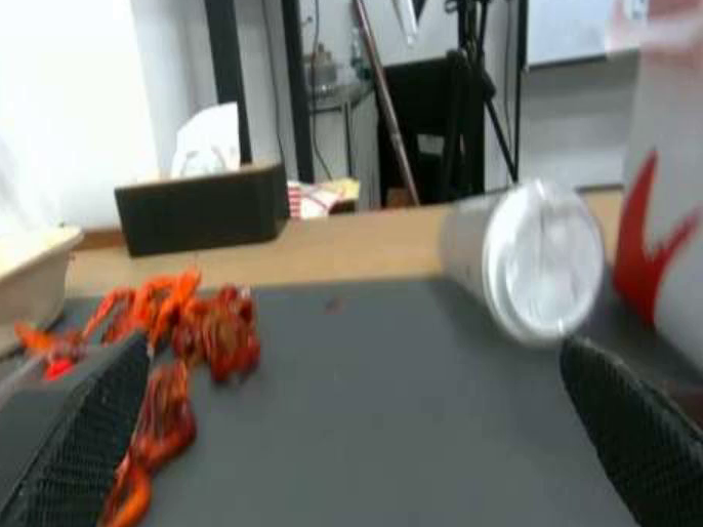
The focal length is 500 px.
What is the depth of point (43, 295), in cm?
50.9
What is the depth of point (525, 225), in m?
0.34
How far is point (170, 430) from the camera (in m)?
0.33
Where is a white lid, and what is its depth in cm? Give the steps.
Pixel: (543, 244)
Opposite edges: (485, 261), (604, 261)
Apparent span = 604 - 485 = 119 px
Physical span ≈ 8.4 cm
Depth = focal length × physical span / apparent span = 500 × 8.4 / 119 = 35.3 cm
